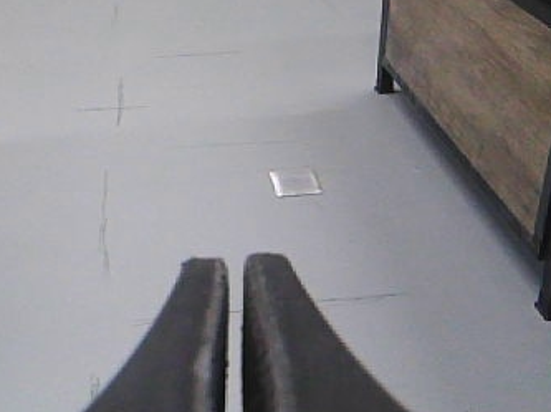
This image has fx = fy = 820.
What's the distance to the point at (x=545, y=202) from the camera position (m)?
~1.559 m.
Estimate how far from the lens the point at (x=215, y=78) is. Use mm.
~2670 mm.
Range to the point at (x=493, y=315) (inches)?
~64.5 in.
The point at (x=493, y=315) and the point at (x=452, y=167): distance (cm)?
~58.6 cm.
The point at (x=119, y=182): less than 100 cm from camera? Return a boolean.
False
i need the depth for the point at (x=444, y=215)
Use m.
~1.945 m.
